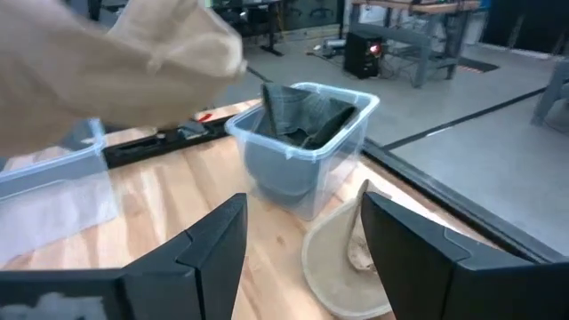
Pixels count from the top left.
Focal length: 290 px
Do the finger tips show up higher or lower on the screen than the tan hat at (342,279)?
Higher
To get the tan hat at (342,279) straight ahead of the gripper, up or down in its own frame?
Down
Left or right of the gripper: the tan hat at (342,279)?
Right
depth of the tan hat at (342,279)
Approximately 39.2 centimetres
